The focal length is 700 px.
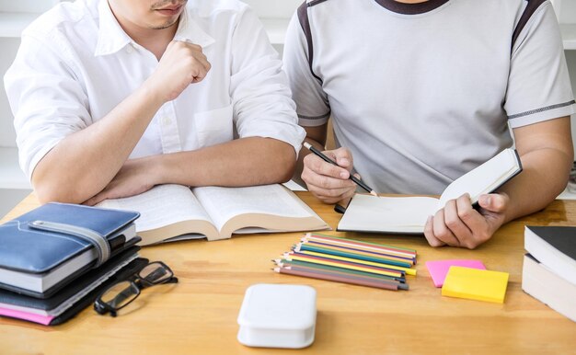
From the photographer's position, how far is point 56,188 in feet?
4.52

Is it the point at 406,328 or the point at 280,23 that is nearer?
the point at 406,328

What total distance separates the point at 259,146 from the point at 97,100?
380 mm

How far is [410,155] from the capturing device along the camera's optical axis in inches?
69.2

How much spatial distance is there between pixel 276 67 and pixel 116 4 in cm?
39

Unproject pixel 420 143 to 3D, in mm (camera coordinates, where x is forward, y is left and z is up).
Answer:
(1744, -328, 86)

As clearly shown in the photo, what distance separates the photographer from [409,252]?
1.19 meters

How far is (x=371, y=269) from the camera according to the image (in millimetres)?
1110

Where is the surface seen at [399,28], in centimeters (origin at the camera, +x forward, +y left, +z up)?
(171, -27, 36)

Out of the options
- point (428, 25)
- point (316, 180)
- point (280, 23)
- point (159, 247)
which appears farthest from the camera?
point (280, 23)

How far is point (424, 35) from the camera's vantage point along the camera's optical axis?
169 cm

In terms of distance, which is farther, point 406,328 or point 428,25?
point 428,25

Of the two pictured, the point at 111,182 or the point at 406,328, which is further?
the point at 111,182

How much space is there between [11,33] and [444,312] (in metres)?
1.92

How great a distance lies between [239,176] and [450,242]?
47 centimetres

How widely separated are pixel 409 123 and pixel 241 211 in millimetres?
641

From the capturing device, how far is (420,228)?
1.27m

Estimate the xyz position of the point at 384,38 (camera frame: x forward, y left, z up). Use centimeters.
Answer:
(172, -24, 34)

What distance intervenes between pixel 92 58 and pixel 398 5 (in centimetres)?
74

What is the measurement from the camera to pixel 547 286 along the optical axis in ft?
3.33

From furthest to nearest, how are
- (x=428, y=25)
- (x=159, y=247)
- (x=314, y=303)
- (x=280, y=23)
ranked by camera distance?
(x=280, y=23) → (x=428, y=25) → (x=159, y=247) → (x=314, y=303)

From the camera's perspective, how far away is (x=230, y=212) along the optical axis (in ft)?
4.16

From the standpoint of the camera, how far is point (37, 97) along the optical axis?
1459mm
